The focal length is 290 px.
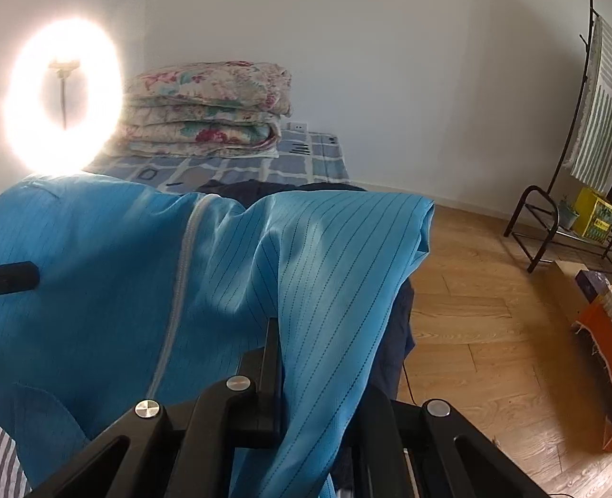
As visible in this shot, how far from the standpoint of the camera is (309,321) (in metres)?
0.099

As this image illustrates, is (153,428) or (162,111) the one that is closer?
(153,428)

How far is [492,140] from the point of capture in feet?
4.551

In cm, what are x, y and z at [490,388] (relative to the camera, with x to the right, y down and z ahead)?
(58.2, 42.9, 71.2)

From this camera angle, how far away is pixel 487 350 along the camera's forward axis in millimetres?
829

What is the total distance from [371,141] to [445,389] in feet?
3.986

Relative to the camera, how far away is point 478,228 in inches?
57.80

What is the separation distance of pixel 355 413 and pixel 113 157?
1221 mm

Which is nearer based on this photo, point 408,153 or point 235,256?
point 235,256

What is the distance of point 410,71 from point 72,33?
1402 mm

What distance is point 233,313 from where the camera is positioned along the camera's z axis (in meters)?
0.154

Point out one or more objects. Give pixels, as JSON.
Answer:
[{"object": "clothes rack", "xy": [584, 80]}, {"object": "garment", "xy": [118, 275]}]

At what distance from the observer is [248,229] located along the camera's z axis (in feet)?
0.565

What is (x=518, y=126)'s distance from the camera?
130.7 cm

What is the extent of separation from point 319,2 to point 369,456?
151.8 cm

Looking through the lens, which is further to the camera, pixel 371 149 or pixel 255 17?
pixel 371 149

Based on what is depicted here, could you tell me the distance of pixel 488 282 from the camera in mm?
1112

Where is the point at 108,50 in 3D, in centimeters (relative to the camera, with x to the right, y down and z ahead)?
(-35.8, -37.1, 36.2)
